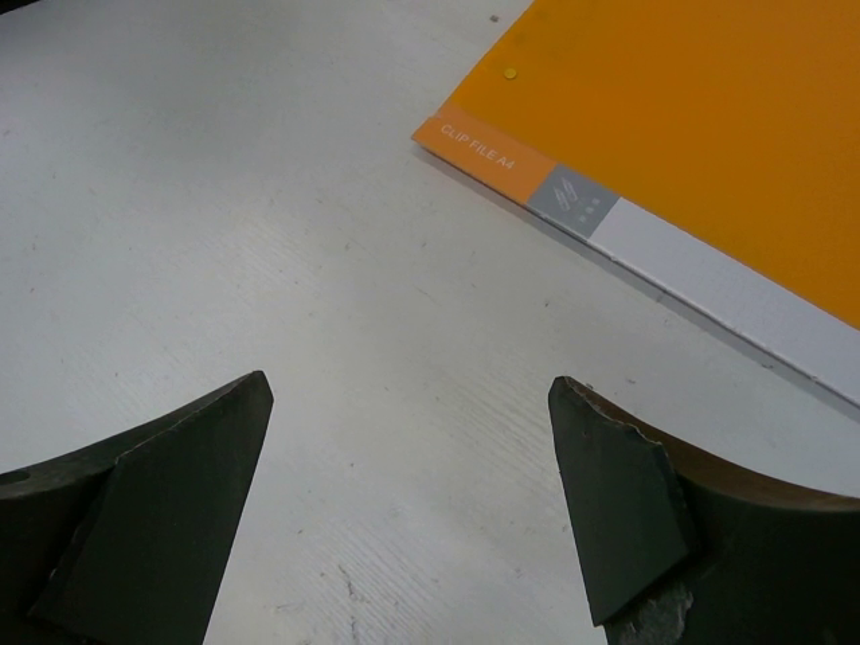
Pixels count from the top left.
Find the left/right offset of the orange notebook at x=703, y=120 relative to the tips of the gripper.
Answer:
Just about 16.8 centimeters to the right.
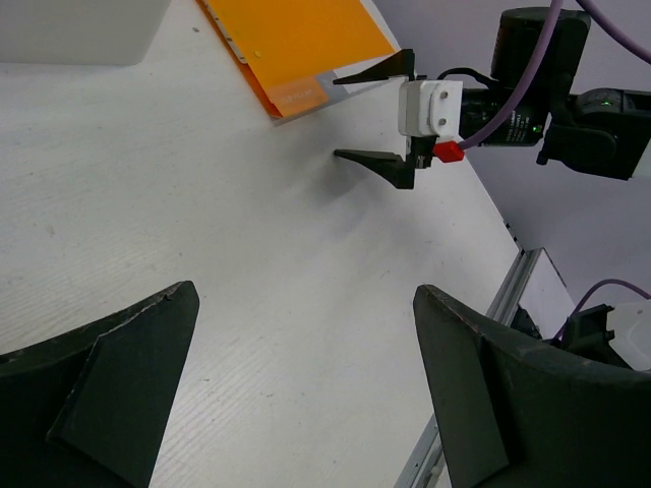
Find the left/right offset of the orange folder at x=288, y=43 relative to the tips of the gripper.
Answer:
Just about 3.2 centimeters to the left.
